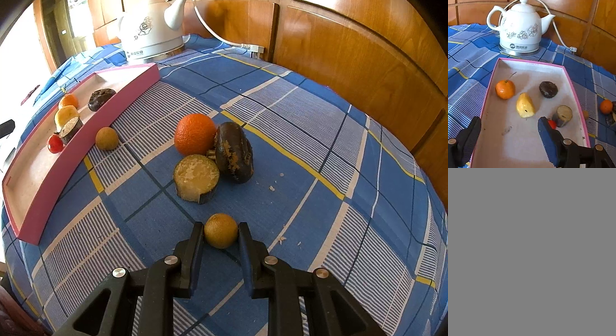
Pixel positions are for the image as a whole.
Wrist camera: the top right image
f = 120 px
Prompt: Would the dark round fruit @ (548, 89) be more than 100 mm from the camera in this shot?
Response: Yep

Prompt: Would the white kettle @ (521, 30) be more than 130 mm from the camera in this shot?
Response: Yep

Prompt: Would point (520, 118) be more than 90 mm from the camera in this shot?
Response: Yep

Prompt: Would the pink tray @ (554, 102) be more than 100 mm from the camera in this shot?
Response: Yep

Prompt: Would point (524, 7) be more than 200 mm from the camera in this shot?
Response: Yep

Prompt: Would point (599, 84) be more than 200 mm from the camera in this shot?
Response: Yep

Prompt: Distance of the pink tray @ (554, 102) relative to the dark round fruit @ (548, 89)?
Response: 33 mm

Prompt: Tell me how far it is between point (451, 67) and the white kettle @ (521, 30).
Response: 237 mm

